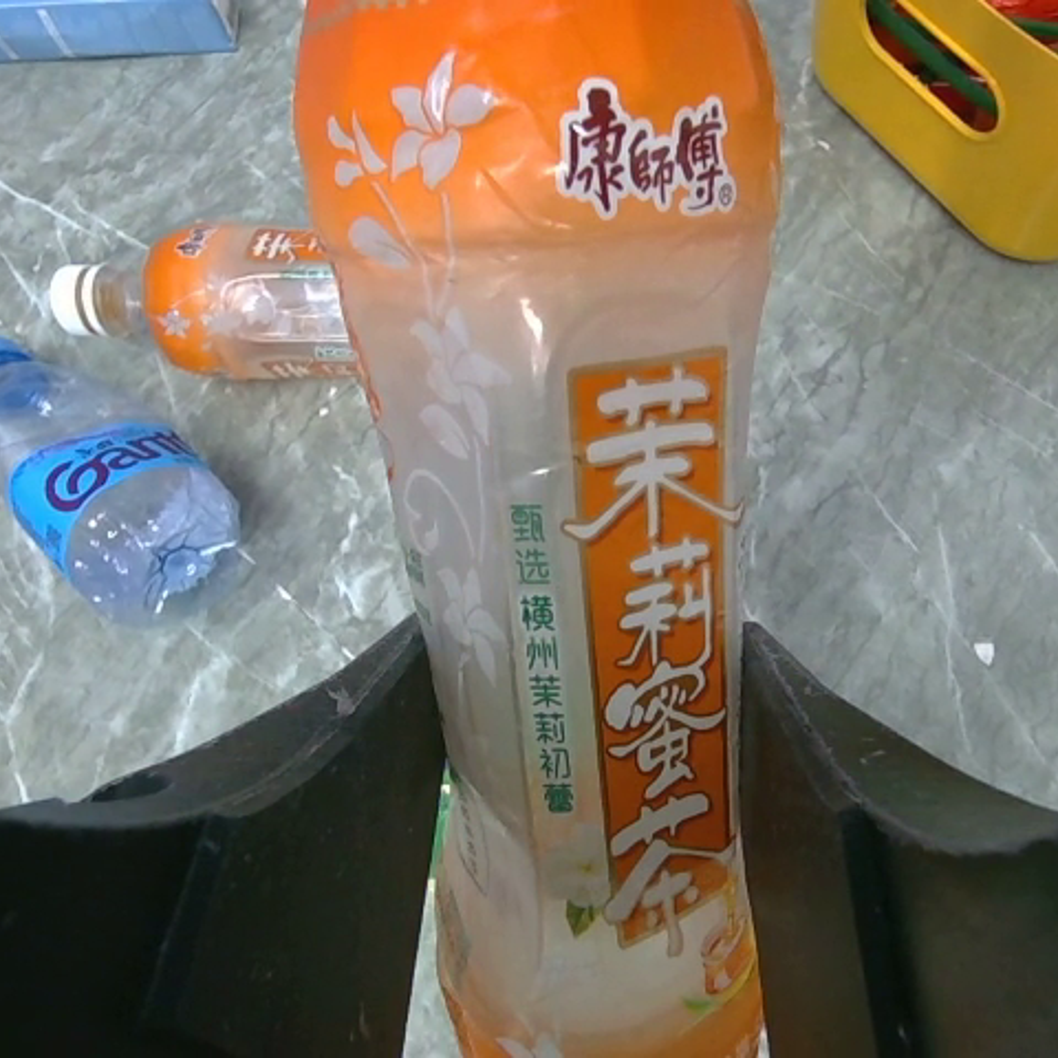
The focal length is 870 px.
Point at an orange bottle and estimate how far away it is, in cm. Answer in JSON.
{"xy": [234, 303], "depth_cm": 34.2}
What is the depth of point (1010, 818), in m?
0.069
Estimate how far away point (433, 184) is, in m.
0.087
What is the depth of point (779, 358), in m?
0.398
